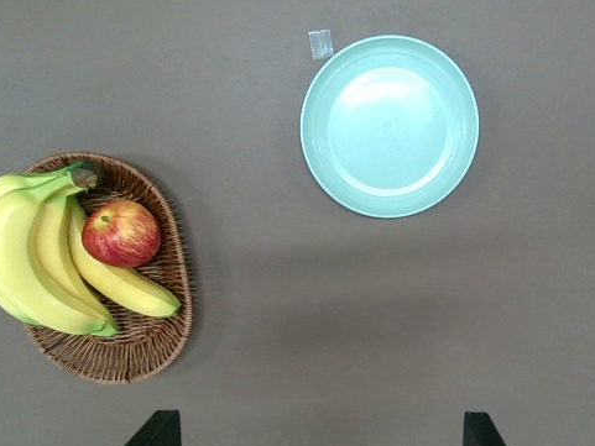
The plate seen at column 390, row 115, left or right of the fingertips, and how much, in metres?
right: 0.051

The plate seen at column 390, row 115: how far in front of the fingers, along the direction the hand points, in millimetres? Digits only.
397

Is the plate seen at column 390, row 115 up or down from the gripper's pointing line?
up

